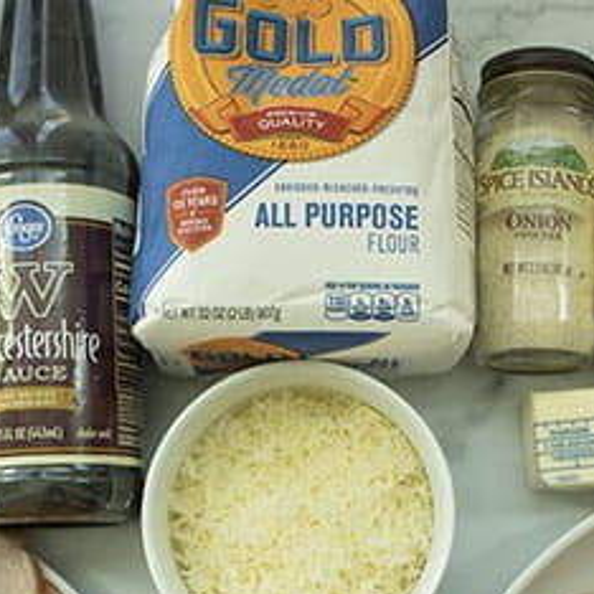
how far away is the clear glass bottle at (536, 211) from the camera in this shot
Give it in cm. 57.3
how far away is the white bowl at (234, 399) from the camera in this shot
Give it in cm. 58.4
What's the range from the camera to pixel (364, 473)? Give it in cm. 58.2
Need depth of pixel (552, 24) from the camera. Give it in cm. 62.6
